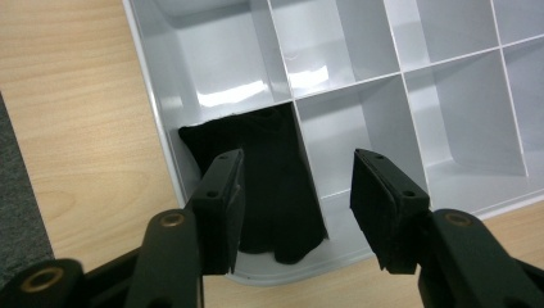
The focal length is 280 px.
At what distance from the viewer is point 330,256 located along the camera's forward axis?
13.3 centimetres

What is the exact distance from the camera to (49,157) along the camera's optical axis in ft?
0.587

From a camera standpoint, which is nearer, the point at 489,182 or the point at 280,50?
the point at 280,50

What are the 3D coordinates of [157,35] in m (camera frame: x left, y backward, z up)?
(0.059, -0.141, 0.060)

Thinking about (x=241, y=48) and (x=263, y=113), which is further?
(x=241, y=48)

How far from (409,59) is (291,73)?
3.60 inches

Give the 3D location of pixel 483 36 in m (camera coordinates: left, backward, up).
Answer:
(-0.125, -0.164, 0.070)

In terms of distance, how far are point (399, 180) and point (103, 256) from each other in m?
0.194

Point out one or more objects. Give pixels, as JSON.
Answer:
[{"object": "black cloth", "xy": [272, 186]}]

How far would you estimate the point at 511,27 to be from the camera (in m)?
0.206

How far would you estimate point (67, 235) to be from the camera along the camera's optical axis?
0.183 m

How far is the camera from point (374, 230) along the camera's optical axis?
0.083 metres

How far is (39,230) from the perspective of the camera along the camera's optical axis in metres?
0.788

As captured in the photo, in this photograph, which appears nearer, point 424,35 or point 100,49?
point 100,49

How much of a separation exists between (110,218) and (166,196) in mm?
39

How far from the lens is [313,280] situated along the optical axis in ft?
0.680

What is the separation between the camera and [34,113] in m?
0.176

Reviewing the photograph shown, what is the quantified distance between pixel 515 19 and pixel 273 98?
0.187 meters
